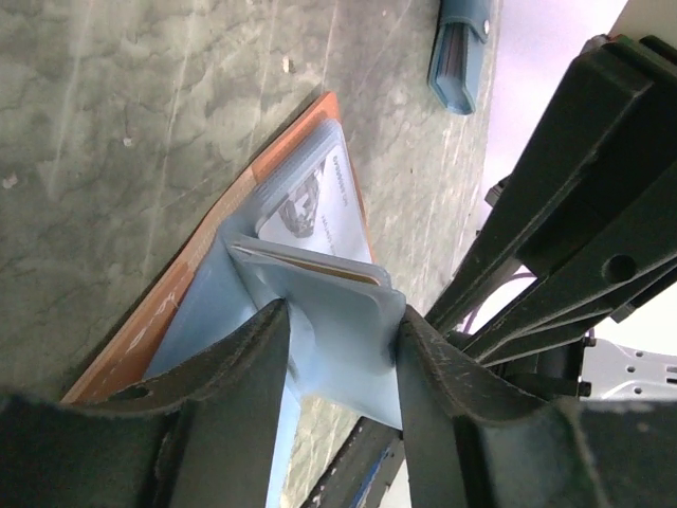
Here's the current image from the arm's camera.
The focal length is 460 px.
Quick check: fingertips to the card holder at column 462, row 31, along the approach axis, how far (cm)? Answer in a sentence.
That'd be 24.4 cm.
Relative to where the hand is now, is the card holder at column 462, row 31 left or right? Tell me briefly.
Right for the card holder at column 462, row 31.
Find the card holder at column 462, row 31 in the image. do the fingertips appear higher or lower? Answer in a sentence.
In the image, the fingertips appear lower than the card holder at column 462, row 31.
